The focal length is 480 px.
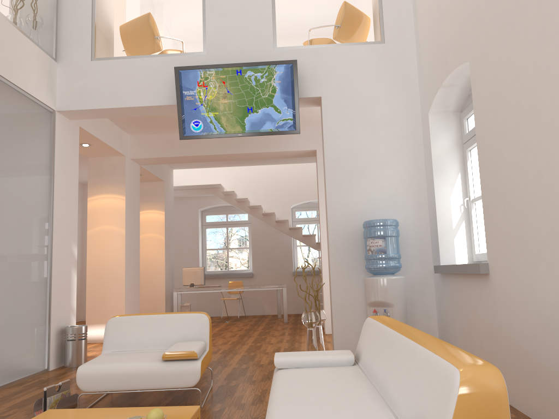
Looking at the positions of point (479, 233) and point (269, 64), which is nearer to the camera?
point (479, 233)

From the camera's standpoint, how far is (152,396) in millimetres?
4015

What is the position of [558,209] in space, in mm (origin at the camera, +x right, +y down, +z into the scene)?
(1525, -1, 2649)

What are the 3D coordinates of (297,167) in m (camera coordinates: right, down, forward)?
(0.44, -1.04, 12.04)

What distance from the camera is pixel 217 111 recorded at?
217 inches

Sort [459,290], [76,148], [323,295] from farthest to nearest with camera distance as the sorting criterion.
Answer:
[323,295] → [76,148] → [459,290]

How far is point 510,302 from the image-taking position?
333 centimetres

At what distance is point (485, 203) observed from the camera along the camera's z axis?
3707 millimetres

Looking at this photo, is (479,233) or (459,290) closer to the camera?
(459,290)

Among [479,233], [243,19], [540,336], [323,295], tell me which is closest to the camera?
[540,336]

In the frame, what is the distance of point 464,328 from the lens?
14.1 feet

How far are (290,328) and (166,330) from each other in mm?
4709

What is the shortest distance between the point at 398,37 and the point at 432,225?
87.8 inches

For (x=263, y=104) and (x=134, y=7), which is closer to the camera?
(x=263, y=104)

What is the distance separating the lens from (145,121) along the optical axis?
24.6 feet

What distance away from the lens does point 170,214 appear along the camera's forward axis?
1055cm

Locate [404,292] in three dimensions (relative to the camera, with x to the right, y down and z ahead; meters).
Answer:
(1.27, 0.85, 4.92)

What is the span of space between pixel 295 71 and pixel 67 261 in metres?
3.53

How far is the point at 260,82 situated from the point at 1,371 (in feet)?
12.8

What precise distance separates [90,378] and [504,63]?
3.66 meters

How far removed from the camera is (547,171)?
2.74m

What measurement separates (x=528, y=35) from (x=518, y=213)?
1094 millimetres

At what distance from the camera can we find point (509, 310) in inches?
132
